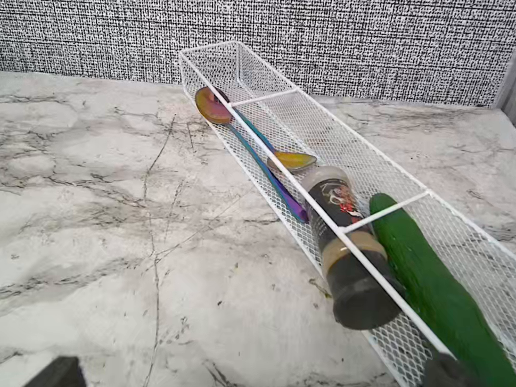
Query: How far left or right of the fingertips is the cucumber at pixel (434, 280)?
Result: right: 10.4 centimeters
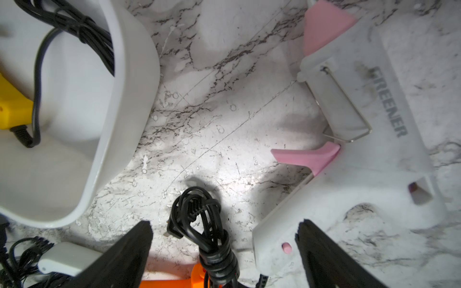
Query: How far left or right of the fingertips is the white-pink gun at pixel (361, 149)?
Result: right: 8.9 centimeters
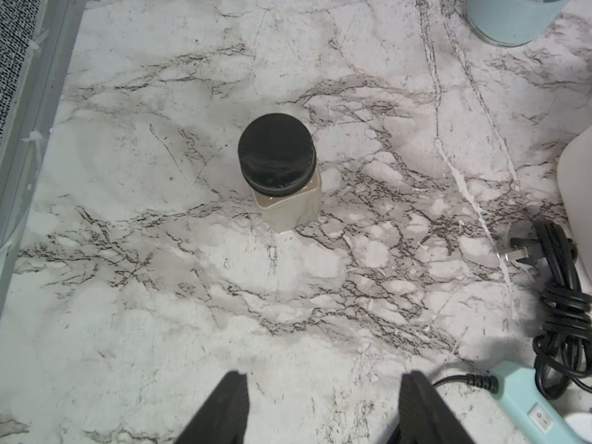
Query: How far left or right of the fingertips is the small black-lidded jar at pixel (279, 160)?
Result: left: 2.0 centimeters
